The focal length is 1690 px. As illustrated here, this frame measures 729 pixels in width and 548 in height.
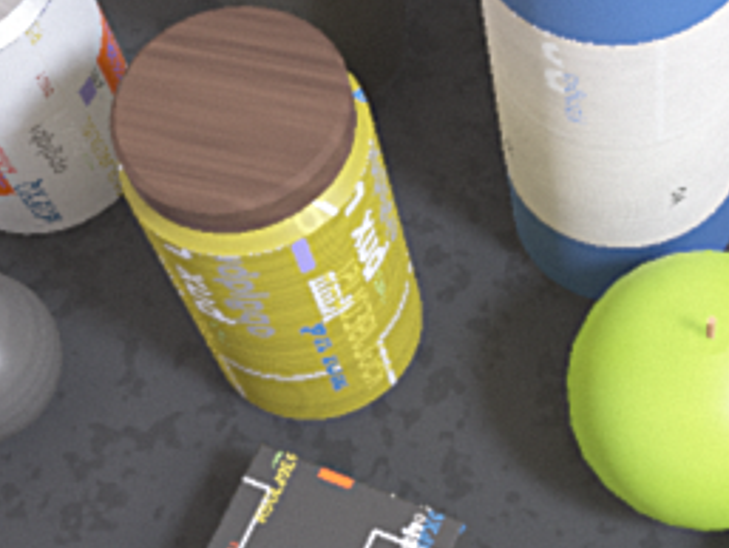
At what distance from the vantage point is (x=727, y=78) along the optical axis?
1.500 feet

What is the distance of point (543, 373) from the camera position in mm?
549

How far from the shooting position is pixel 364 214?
0.463 meters

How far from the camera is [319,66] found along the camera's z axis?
0.445 meters

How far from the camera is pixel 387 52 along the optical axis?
0.590 m

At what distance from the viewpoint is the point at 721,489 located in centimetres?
46.5

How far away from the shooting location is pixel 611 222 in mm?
507
